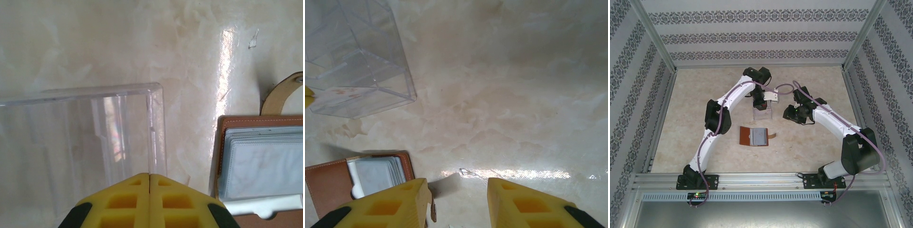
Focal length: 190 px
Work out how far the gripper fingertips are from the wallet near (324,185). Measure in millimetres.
Approx. 253 mm

